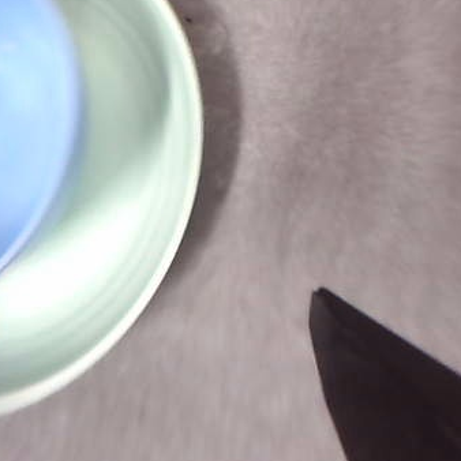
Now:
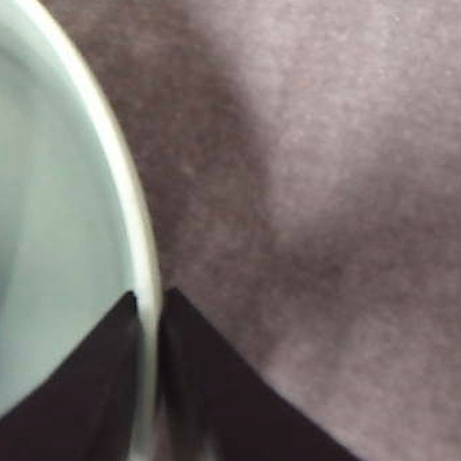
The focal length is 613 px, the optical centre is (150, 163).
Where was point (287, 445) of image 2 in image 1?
on the gripper
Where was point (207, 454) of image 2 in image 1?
on the gripper
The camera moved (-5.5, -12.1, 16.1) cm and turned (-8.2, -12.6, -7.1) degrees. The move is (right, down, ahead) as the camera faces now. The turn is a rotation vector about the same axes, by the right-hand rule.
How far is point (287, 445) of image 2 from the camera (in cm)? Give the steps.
In image 1: it moves with the camera, so can't triangulate
Depth by eye ≈ 7.1 cm
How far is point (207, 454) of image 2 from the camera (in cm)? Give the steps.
In image 1: it moves with the camera, so can't triangulate
Depth by eye ≈ 7.9 cm
